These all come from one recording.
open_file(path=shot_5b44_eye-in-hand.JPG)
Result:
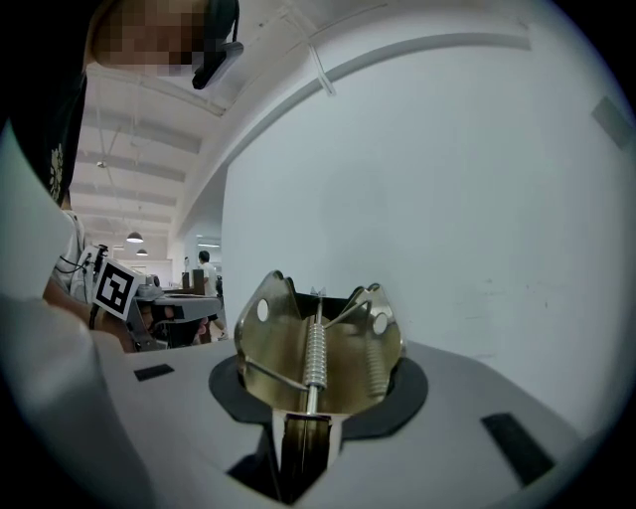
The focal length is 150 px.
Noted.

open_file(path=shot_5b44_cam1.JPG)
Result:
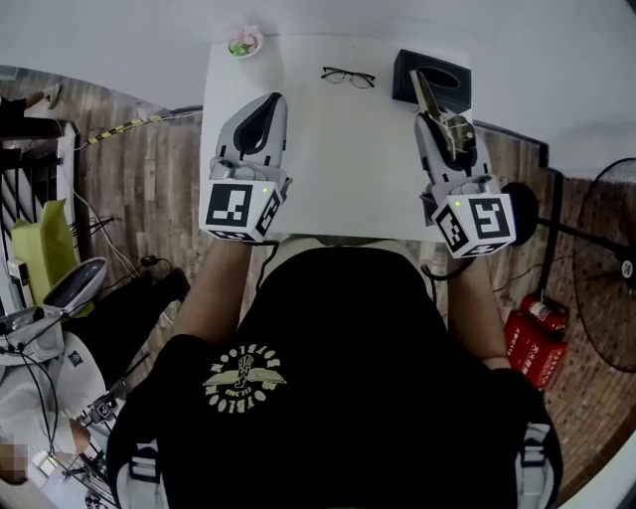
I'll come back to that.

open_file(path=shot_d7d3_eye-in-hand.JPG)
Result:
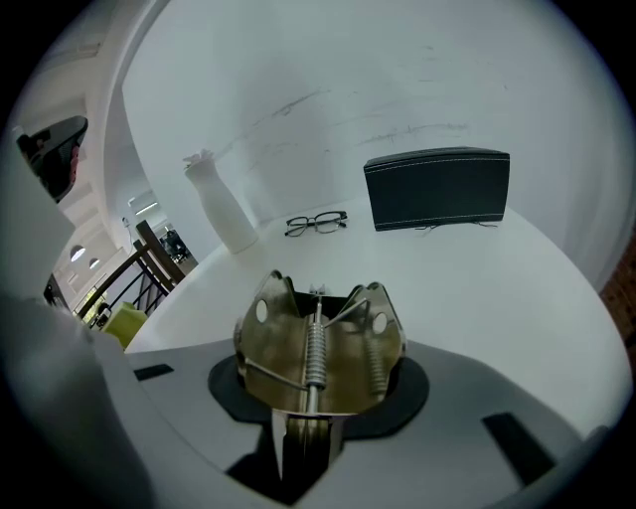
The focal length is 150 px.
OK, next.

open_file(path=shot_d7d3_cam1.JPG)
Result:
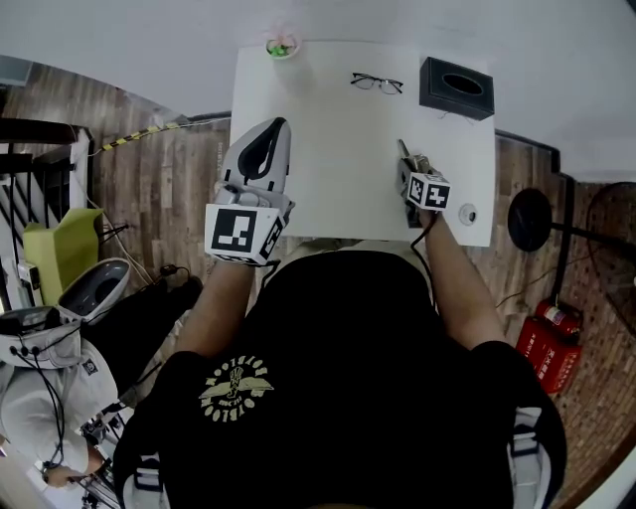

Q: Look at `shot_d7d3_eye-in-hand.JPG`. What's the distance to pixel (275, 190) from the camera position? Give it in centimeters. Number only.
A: 41.5
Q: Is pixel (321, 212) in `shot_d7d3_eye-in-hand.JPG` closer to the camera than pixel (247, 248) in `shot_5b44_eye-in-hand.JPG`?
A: yes
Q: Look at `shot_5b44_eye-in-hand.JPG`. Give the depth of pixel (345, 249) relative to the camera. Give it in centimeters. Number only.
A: 45.6
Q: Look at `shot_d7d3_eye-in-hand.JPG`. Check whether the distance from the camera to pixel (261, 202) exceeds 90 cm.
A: no
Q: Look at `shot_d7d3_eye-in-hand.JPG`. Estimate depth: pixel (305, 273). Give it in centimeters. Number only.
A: 18.7
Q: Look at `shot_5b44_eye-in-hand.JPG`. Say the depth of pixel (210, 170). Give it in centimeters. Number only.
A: 132.2
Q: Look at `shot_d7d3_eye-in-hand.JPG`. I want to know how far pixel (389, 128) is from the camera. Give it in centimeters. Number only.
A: 25.3
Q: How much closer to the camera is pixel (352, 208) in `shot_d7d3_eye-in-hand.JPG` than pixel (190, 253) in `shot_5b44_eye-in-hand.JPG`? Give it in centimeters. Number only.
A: 320.0
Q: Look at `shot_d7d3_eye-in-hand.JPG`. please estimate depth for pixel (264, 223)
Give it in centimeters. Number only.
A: 47.5
